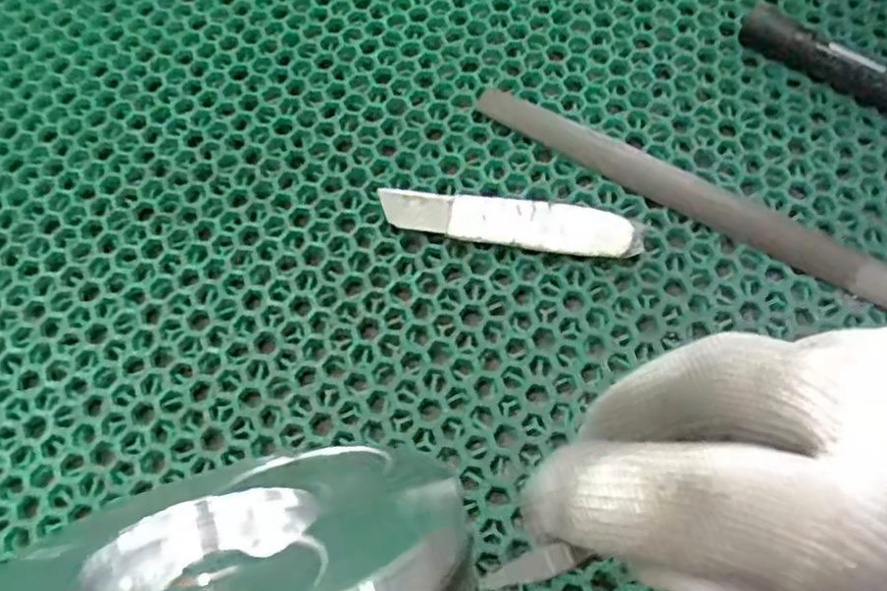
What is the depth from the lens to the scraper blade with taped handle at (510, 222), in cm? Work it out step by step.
Edge pixels: (382, 209), (642, 237)
Actual span parallel to the image plane ≈ 11.2 cm
Apparent span = √((642 - 382)² + (237 - 209)²) = 262 px
Focal length ≈ 660 px
Depth = focal length · actual span / apparent span = 660 · 11.2 / 262 = 28.2 cm
